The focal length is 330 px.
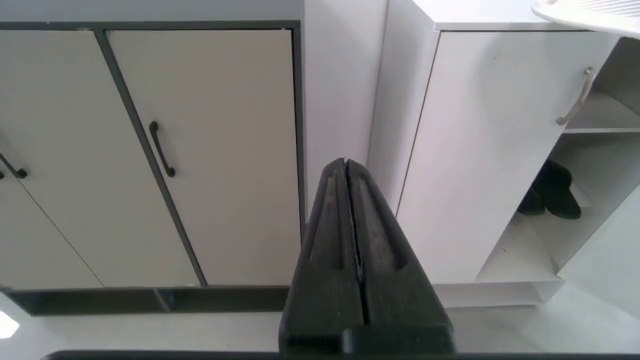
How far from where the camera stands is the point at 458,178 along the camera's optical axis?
573 mm

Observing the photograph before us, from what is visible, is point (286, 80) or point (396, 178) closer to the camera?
point (286, 80)

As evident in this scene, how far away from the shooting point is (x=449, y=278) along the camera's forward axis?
82.5 cm

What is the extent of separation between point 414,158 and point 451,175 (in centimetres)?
8.5

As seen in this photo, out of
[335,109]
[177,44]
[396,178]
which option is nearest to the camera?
[177,44]

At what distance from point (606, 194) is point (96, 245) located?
3.632ft

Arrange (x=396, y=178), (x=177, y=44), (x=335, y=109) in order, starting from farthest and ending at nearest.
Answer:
(x=335, y=109), (x=396, y=178), (x=177, y=44)

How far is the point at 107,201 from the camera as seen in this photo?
61.2cm

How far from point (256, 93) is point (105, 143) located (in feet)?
0.877

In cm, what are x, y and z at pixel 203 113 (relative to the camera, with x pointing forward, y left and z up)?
(47.8, 16.2, 10.4)

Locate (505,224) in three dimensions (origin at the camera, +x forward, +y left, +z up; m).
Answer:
(0.678, -0.392, -0.081)

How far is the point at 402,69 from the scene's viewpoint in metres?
0.537

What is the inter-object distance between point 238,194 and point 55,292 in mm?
711

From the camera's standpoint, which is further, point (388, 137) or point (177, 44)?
point (388, 137)

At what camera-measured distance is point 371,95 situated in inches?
30.53

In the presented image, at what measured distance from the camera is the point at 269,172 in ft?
1.807

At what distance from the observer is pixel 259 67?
428 mm

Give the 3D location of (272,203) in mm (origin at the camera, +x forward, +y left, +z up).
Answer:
(602, 79, -33)

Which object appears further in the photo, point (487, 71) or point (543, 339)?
point (543, 339)

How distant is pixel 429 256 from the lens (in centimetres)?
74.6

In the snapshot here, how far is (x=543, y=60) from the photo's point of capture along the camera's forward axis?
42.8cm

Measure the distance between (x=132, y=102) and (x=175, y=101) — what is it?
0.208ft

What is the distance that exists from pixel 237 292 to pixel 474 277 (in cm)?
61.4
